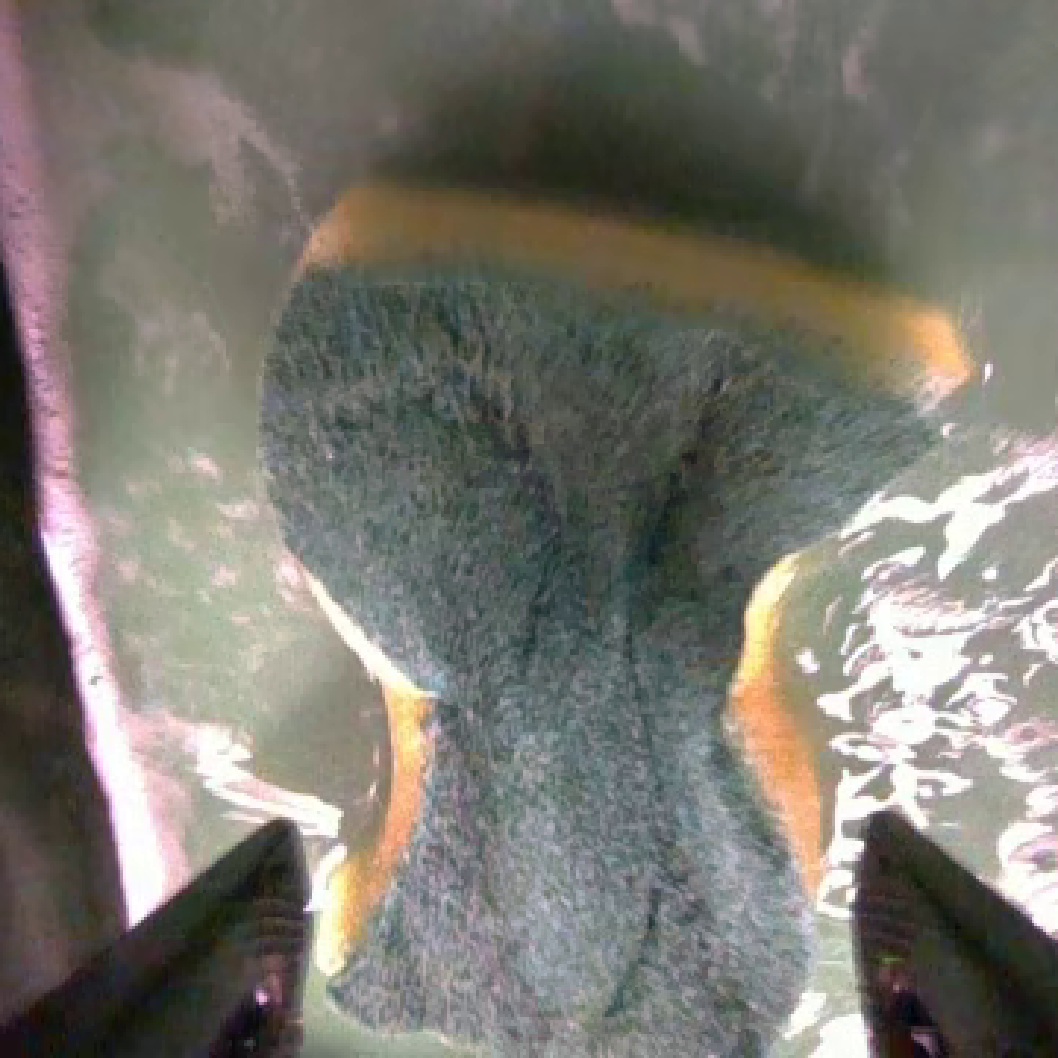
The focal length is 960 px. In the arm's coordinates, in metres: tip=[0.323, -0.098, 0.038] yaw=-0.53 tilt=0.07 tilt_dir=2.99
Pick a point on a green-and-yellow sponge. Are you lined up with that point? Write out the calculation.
Green-and-yellow sponge: pixel (556, 589)
Spot straight below the gripper: (586, 848)
Error right in the image ≈ -0.003 m
Error up in the image ≈ 0.027 m
Image right, in the arm's axes = (cos(yaw), sin(yaw)) = (cos(-0.53), sin(-0.53)) = (0.863, -0.506)
Image up, in the arm's axes = (-sin(yaw), cos(yaw)) = (0.506, 0.863)
Move = error right × image right + error up × image up = -0.003 × (0.863, -0.506) + 0.027 × (0.506, 0.863) = (0.011, 0.025) m
New position = tip + move = (0.323, -0.098) + (0.011, 0.025) = (0.334, -0.073) m
Length of the move = √(0.011² + 0.025²) = 0.027 m
Lined up (within 0.02 m)? 0.027 ≥ 0.02, so no
